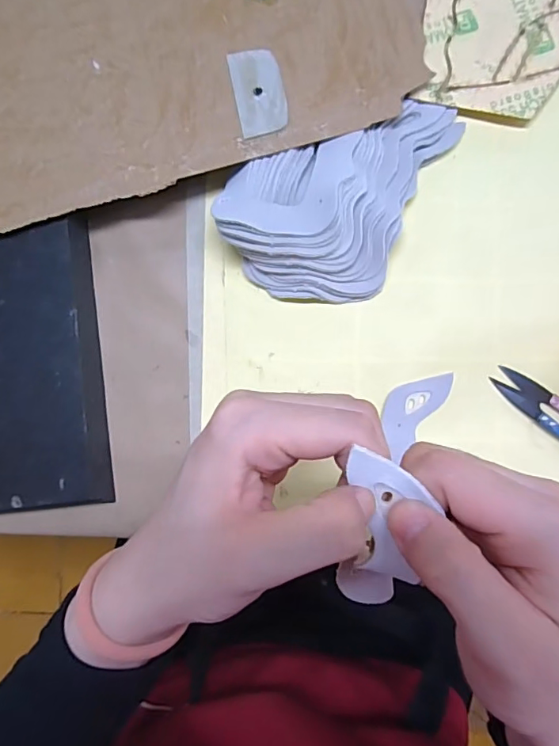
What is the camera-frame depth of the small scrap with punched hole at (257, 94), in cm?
29.1
